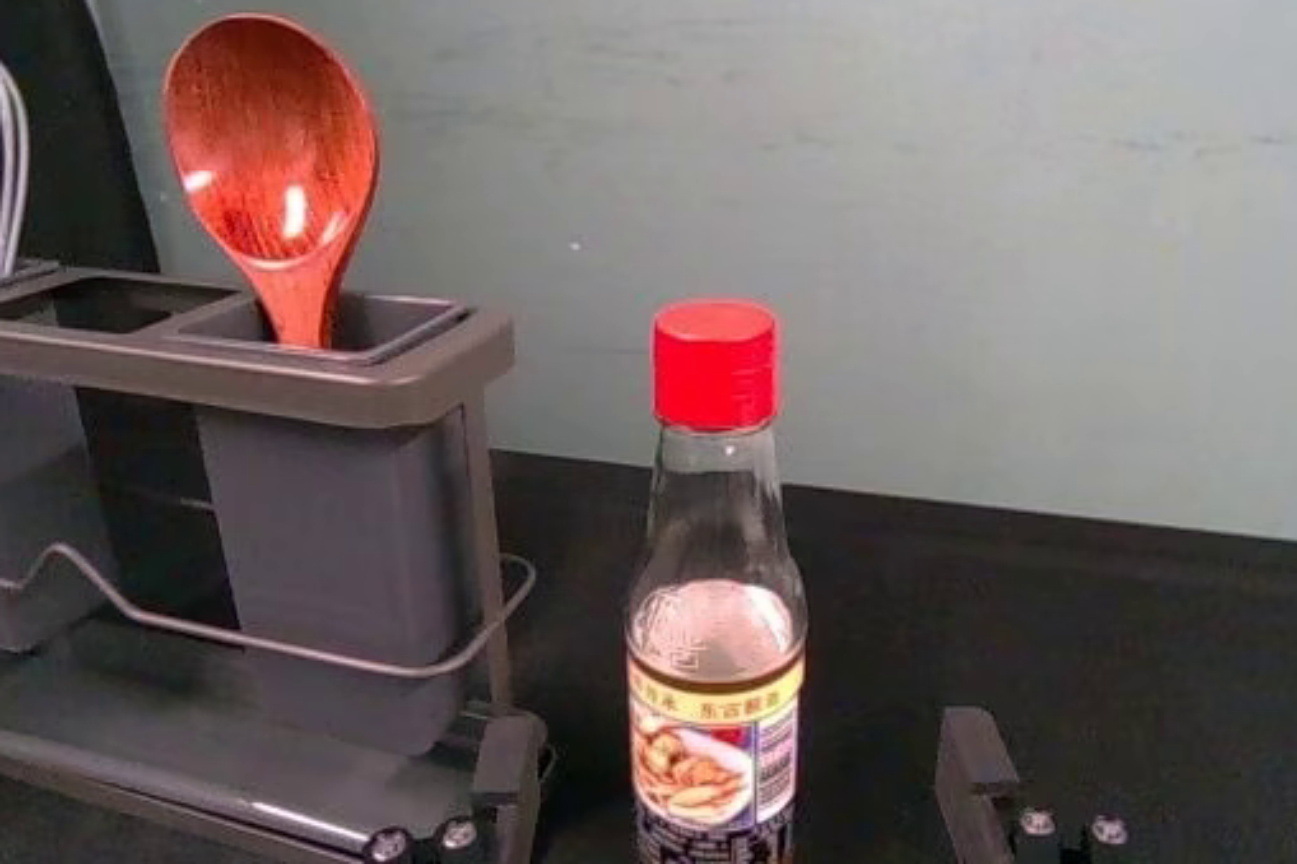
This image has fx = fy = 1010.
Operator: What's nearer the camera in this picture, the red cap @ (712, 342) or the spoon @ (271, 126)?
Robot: The red cap.
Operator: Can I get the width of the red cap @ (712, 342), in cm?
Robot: 2.7 centimeters.
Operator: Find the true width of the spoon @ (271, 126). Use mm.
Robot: 55 millimeters.
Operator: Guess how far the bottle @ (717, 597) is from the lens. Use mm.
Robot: 239 millimeters.
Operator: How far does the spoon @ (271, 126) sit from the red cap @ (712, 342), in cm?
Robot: 14.6 centimeters.
